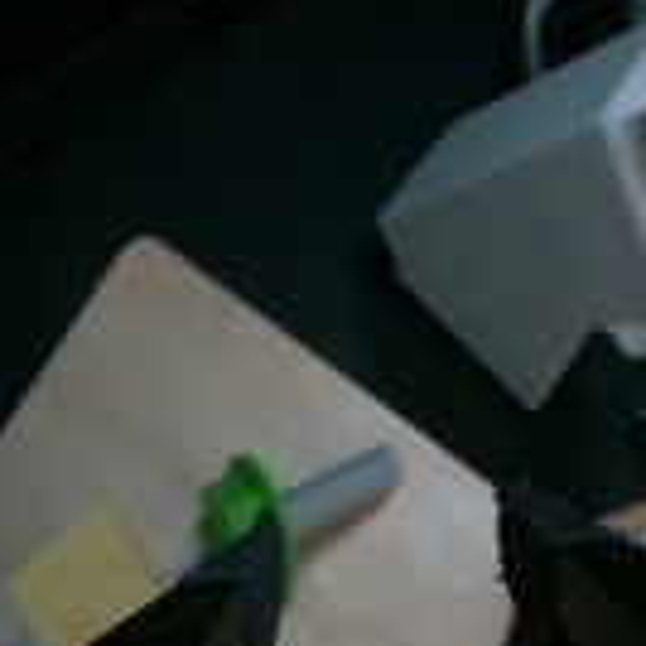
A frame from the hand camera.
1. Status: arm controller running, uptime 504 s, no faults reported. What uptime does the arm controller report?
504 s
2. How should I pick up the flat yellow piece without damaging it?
Grip it gently by its edges so it doesn't bend or get squashed.
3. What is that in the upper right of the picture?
It is a grey, box-shaped object with angled sides, resting on the dark surface.
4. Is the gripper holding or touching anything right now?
It seems to be touching the green and grey object.
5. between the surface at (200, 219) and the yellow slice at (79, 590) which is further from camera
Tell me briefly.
It would be the surface at (200, 219).
